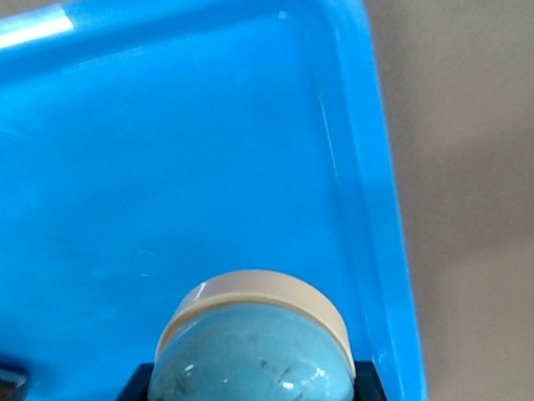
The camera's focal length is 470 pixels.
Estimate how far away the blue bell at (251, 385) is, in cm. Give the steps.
True size ≈ 5.4 cm
Edge pixels: (149, 385), (353, 385)
Size in pixels = 353 − 149 = 204 px
Depth = focal length × true size / size in pixels = 470 × 5.4 / 204 = 12.4 cm
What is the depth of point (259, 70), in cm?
22.0
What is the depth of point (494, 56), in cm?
21.7
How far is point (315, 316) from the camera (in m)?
0.130
